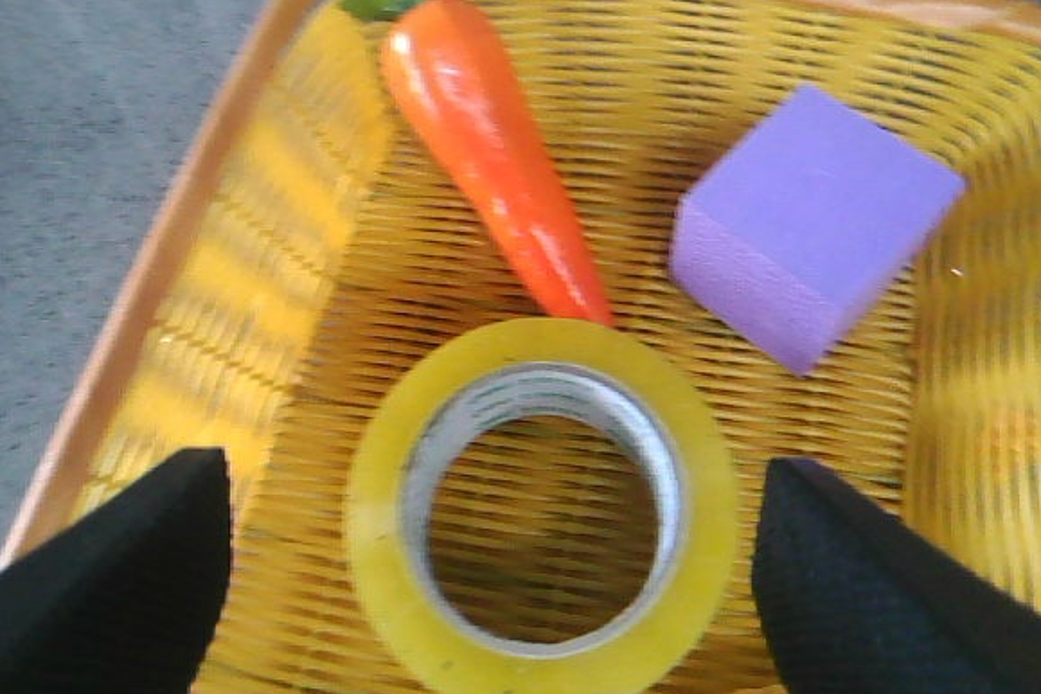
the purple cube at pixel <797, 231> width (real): 2.4 inches.
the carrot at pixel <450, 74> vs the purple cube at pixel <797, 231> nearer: The purple cube.
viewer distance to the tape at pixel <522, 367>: 10.5 inches.
